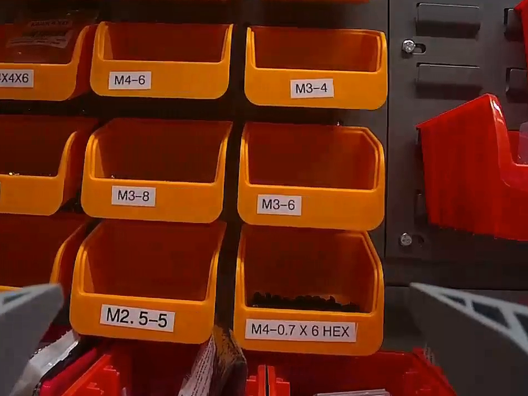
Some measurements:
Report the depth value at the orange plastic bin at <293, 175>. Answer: 39.4 cm, roughly.
